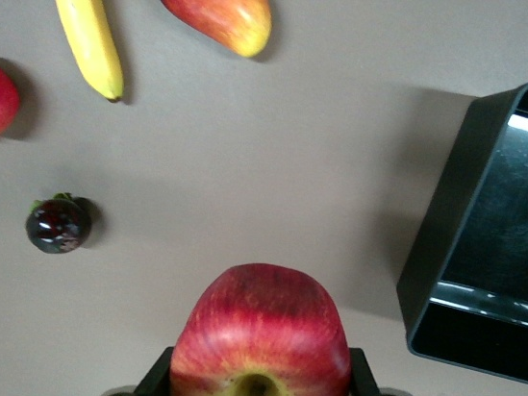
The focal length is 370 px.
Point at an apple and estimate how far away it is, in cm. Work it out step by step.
Position in the image: (261, 359)
Opposite edges: (171, 362), (349, 362)
Span in the image = 349 - 171 = 178 px
Actual span ~ 6.3 cm
Distance = focal length * actual span / span in the image = 370 * 6.3 / 178 = 13.1 cm
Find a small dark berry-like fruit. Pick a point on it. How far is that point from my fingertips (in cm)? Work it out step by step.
Where the fingertips would meet: pixel (263, 375), depth ~ 16.4 cm
Small dark berry-like fruit: pixel (58, 226), depth ~ 38.3 cm
Ahead = object depth - fingertip depth = 38.3 - 16.4 = 21.9 cm
Right of the fingertips ~ -22.6 cm
Down from the fingertips ~ -7.1 cm
Total distance = sqrt(ahead**2 + right**2 + down**2) = sqrt(21.9**2 + (-22.6)**2 + (-7.1)**2) = 32.3 cm
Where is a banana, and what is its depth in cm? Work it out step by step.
Position in the image: (84, 16)
Opposite edges: (73, 54), (114, 42)
Span in the image = sqrt((114 - 73)**2 + (54 - 42)**2) = 43 px
Actual span ~ 3.7 cm
Distance = focal length * actual span / span in the image = 370 * 3.7 / 43 = 31.8 cm
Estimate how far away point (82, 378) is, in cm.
51.0
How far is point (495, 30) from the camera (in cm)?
33.4
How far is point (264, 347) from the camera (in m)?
0.12
